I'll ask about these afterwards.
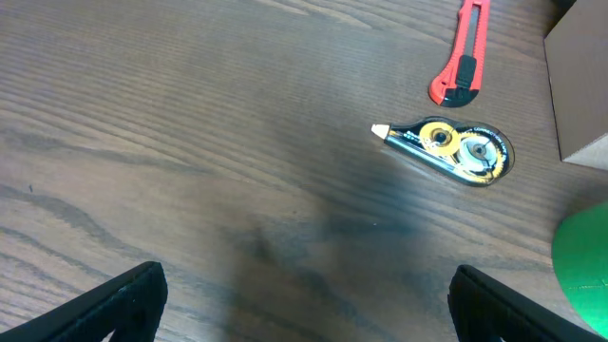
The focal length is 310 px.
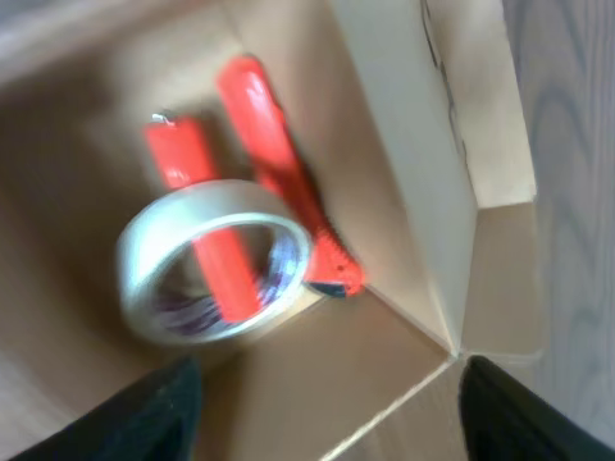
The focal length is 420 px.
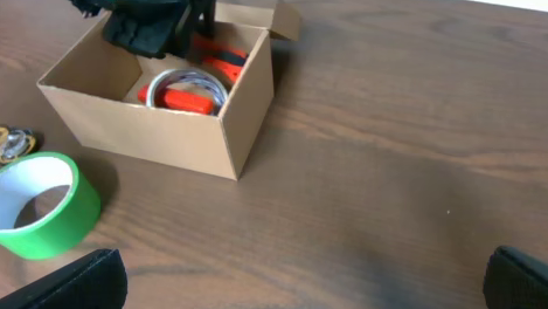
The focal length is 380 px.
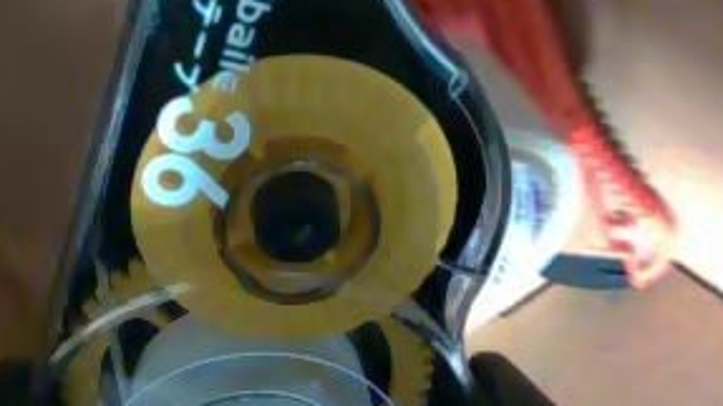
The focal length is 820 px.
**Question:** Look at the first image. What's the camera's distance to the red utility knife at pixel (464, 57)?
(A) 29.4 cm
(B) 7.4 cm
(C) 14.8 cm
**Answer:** A

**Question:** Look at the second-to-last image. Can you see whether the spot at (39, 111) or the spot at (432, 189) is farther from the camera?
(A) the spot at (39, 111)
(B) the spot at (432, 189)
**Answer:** A

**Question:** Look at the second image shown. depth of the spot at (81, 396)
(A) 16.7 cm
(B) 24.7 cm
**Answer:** B

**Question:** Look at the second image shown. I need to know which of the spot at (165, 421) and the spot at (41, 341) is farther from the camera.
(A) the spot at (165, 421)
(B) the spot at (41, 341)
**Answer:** B

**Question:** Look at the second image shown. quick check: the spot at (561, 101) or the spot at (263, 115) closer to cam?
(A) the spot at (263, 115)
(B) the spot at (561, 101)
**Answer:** A

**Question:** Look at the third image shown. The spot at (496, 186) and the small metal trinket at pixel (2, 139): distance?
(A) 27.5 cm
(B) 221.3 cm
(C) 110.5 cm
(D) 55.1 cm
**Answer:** D

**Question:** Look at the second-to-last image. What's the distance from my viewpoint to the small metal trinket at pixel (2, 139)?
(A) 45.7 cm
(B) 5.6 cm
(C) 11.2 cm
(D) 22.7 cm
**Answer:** A

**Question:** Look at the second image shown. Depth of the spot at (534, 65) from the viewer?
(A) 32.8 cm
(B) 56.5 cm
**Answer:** A

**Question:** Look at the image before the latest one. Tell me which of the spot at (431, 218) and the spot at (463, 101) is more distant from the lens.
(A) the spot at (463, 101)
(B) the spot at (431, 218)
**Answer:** A

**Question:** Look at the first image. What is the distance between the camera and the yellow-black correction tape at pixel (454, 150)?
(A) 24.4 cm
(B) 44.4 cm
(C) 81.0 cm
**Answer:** A

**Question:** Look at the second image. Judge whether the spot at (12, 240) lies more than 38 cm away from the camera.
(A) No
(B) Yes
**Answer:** A

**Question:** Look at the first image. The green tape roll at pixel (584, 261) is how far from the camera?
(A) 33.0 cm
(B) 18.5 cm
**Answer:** B

